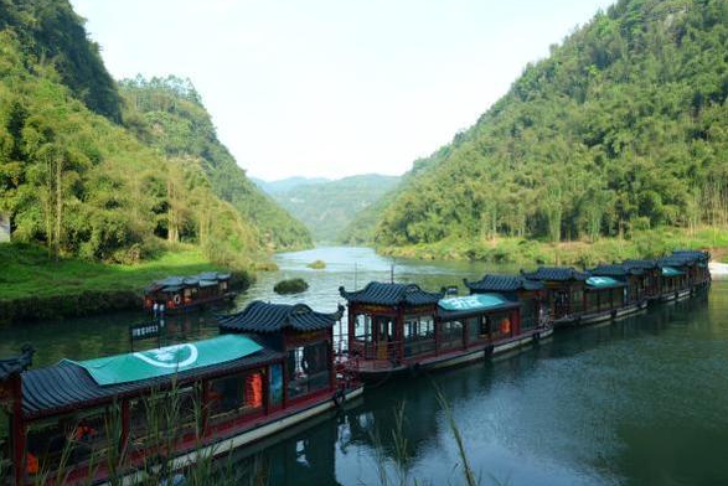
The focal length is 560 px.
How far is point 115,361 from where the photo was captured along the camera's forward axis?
58.0 feet

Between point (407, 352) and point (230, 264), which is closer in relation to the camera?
point (407, 352)

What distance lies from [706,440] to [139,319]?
38769mm

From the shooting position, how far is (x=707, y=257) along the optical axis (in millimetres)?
70377

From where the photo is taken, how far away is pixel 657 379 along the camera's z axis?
1144 inches

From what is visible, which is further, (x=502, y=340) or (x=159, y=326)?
(x=502, y=340)

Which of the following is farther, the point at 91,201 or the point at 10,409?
the point at 91,201

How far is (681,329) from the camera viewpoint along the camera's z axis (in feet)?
140

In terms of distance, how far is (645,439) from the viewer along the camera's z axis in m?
21.3

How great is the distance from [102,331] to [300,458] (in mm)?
25723

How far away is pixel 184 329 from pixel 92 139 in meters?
41.8

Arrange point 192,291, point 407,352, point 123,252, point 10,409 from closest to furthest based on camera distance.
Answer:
point 10,409 < point 407,352 < point 192,291 < point 123,252

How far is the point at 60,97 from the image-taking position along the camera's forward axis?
7805 cm

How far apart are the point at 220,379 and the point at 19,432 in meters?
7.01

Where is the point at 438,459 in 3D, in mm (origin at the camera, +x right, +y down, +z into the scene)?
(2650, 7716, 19761)

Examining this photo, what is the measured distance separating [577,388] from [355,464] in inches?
541

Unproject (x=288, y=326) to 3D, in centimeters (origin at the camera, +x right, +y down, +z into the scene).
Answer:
(-289, 320, 2112)

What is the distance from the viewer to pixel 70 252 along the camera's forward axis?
57.5 m

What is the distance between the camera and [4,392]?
13507mm

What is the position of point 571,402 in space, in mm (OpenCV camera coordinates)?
(9553, 7358, 25694)

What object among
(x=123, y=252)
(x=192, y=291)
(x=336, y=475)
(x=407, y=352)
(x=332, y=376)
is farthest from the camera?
(x=123, y=252)

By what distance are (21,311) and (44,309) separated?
5.28 feet

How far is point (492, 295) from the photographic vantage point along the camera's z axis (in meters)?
36.1
